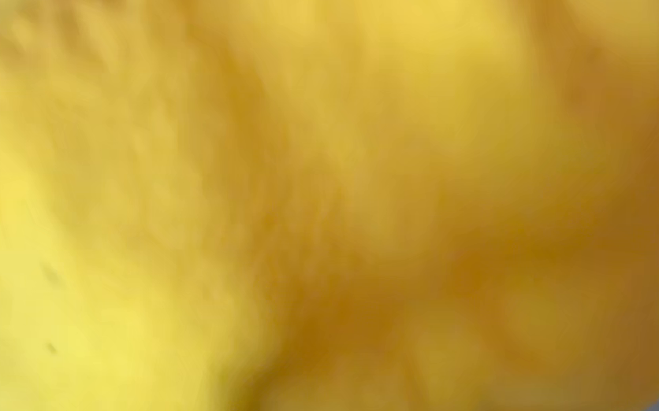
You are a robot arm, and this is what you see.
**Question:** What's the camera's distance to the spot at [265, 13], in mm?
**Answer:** 114 mm

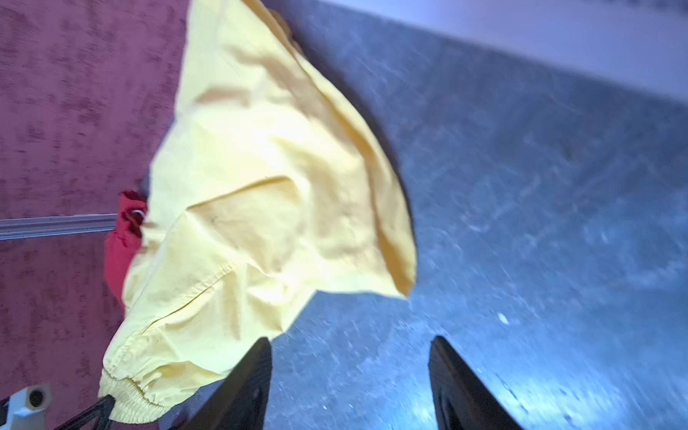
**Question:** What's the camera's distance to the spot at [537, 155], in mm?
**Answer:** 146 mm

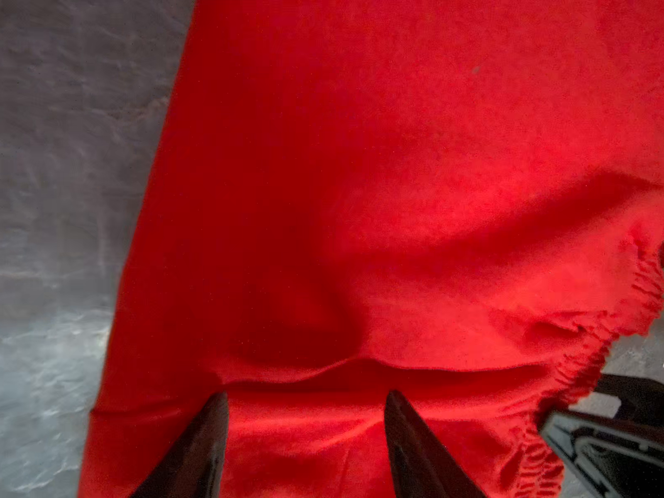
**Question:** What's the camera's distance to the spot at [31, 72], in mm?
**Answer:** 74 mm

